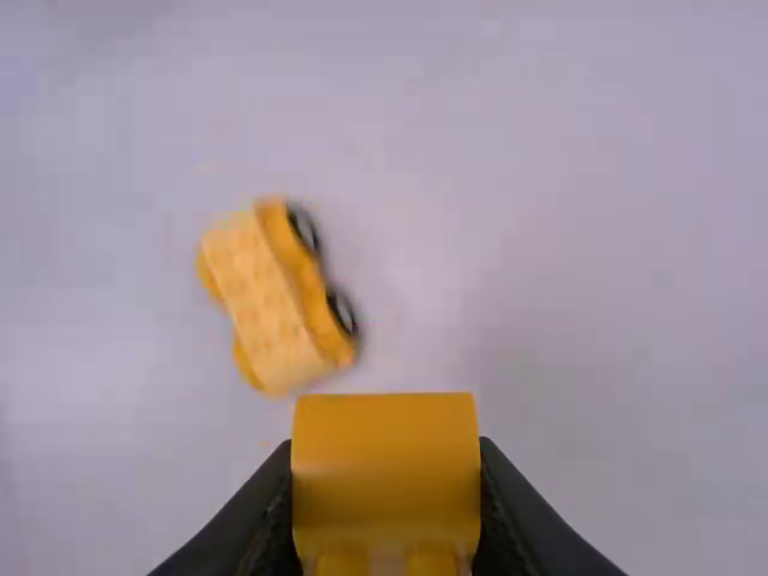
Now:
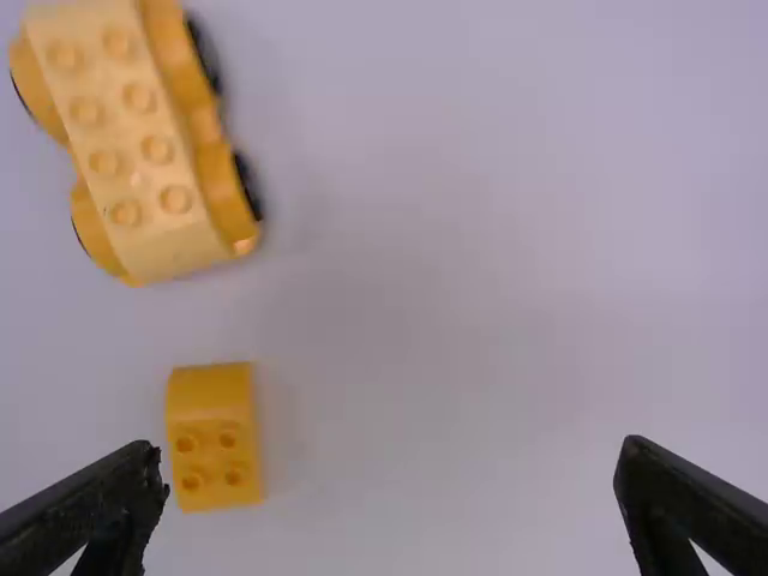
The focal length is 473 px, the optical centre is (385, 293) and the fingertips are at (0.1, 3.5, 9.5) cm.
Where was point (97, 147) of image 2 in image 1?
[241, 306]
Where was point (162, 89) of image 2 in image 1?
[275, 262]
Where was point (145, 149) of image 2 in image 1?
[268, 302]
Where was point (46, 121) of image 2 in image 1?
[213, 295]
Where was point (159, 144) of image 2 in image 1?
[275, 298]
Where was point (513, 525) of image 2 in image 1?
out of view
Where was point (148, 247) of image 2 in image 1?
[275, 367]
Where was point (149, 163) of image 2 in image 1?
[270, 311]
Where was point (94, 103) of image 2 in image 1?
[237, 280]
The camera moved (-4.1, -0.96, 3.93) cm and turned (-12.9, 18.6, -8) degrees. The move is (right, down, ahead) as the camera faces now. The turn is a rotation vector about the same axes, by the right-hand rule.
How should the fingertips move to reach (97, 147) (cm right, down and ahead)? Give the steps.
Match in image 1: (241, 306)
Lens distortion: too large to triangulate
Estimated depth ≈ 13.0 cm
Right of the camera = (x - centre x) · depth / focal length = (97 - 385) · 13.0 / 473 = -7.9 cm
Down from the camera = (y - centre y) · depth / focal length = (147 - 293) · 13.0 / 473 = -4.0 cm
Offset = (right, down, depth) - fingertips = (-7.9, -4.0, 13.0) - (0.1, 3.5, 9.5) = (-8.0, -7.5, 3.5) cm
Between the fingers? no
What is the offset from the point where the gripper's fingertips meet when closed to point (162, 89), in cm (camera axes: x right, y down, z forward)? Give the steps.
Match in image 1: (275, 262)
Lens distortion: small
Corrected for the turn = (275, 262) rotated by (12.9, -18.6, 8) degrees = (97, 107)
Disparity in x = 97 - 162 = -65 px
Pixels from centre = 97 - 385 = -288 px
Depth = (focal length · move right - pixels from centre · move ahead) / disparity = (473 · (-4.1) - (-288) · 3.93) / (-65) = (-1939.3 - (-1131.84)) / (-65) = -807.46 / (-65) = 12.4 cm
Right of the camera ≈ -6.0 cm
Down from the camera ≈ -5.5 cm
Offset = (right, down, depth) - fingertips = (-6.0, -5.5, 12.4) - (0.1, 3.5, 9.5) = (-6.1, -9.0, 2.9) cm
Between the fingers? no
